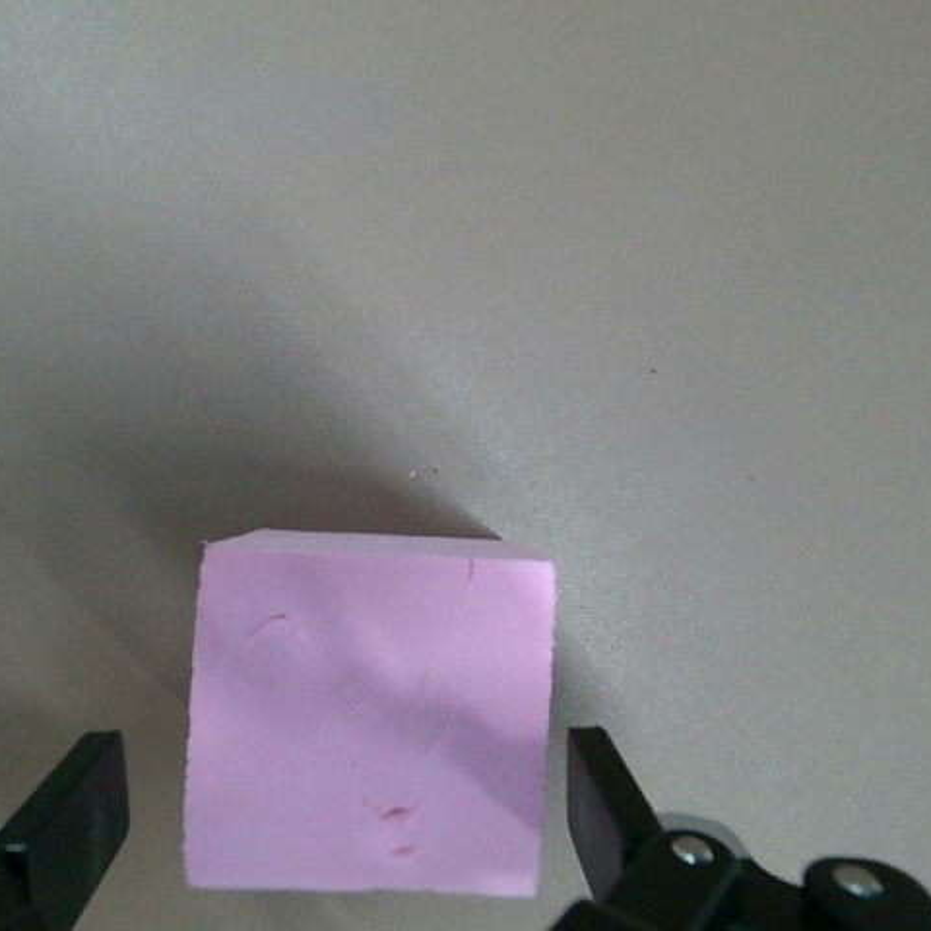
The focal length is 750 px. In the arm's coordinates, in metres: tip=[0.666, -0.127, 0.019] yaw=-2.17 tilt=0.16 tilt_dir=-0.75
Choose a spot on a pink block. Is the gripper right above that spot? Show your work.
Pink block: pixel (375, 670)
Spot straight below the gripper: (348, 741)
Offset right in the picture ≈ 0.006 m
Offset up in the picture ≈ 0.023 m
Picture right, in the arm's axes = (cos(yaw), sin(yaw)) = (cos(-2.17), sin(-2.17)) = (-0.564, -0.826)
Picture up, in the arm's axes = (-sin(yaw), cos(yaw)) = (0.826, -0.564)
Move = offset right × picture right + offset up × picture up = 0.006 × (-0.564, -0.826) + 0.023 × (0.826, -0.564) = (0.016, -0.018) m
New position = tip + move = (0.666, -0.127) + (0.016, -0.018) = (0.682, -0.145) m
Distance to move = √(0.016² + (-0.018)²) = 0.024 m
Lined up (within 0.02 m)? 0.024 ≥ 0.02, so no
